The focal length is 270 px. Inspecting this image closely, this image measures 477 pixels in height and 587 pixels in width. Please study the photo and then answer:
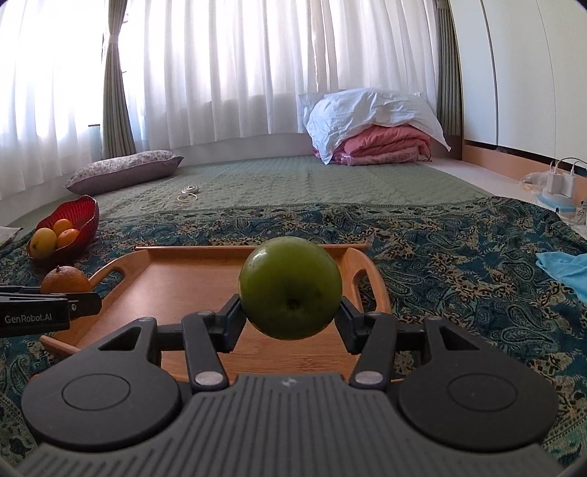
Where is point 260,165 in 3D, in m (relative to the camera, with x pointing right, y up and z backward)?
(-0.157, 0.362, -1.425)

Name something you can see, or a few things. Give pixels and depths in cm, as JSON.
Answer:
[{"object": "green apple", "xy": [289, 287], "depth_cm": 11.0}]

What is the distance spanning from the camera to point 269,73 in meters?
1.48

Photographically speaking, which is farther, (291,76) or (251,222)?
(291,76)

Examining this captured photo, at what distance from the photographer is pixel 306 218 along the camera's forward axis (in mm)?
574

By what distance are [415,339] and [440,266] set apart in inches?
12.89

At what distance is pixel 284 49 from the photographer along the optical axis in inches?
55.94

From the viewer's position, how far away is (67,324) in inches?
4.71

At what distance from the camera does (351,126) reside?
1.27m

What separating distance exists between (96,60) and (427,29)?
7.589ft

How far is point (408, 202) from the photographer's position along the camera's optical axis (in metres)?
0.67

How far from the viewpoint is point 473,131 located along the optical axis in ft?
4.12

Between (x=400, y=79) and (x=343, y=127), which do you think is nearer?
(x=343, y=127)

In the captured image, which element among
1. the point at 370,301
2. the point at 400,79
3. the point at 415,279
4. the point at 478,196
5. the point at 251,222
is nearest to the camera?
the point at 370,301

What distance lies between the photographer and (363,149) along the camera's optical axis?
1.25m

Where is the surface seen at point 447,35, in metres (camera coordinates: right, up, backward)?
(1.017, 1.280, -1.193)

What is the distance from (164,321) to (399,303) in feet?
0.89

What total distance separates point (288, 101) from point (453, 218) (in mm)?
1343
